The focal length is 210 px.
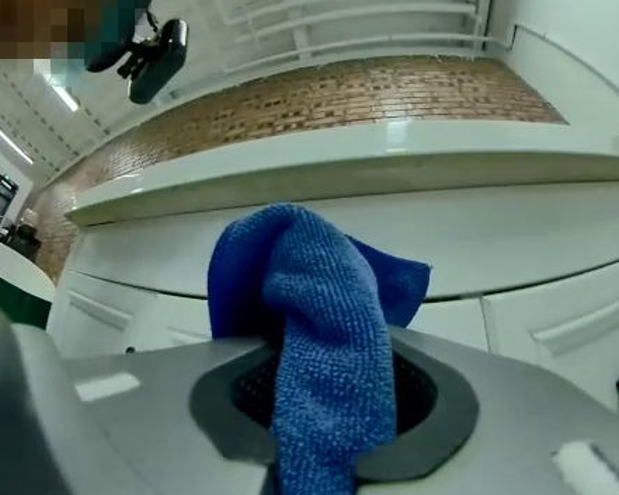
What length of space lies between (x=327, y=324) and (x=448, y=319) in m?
0.10

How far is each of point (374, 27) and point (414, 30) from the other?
342mm

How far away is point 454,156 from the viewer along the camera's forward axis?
12.8 centimetres

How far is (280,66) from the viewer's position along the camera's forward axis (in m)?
1.44

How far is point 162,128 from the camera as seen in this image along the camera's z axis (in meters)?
1.58

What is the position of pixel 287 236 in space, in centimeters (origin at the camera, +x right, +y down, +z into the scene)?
(-0.9, -0.4, 8.3)

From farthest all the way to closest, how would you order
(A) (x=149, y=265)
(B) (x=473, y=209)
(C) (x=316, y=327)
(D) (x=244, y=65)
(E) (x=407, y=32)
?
(D) (x=244, y=65) → (E) (x=407, y=32) → (A) (x=149, y=265) → (B) (x=473, y=209) → (C) (x=316, y=327)

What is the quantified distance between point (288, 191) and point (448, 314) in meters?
0.16

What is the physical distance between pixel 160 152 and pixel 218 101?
616 mm

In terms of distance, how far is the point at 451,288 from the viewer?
128 millimetres

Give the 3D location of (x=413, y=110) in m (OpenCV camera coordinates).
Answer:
(0.514, -0.691, 0.848)

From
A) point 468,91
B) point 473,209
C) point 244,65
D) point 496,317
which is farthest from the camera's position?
point 244,65

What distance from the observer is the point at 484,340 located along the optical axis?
10.8cm

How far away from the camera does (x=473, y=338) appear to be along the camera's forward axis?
11.1 centimetres

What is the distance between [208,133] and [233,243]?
4.928 feet

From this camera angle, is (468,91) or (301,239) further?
(468,91)

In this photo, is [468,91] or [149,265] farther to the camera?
[468,91]

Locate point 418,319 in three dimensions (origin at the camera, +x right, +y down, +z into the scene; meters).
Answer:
(0.071, 0.050, 0.128)

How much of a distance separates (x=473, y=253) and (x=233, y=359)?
0.16 meters

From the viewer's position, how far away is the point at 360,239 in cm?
16.4

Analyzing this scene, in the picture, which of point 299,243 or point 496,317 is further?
point 496,317

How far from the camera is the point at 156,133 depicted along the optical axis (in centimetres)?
156.5

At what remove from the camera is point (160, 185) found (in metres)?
0.20
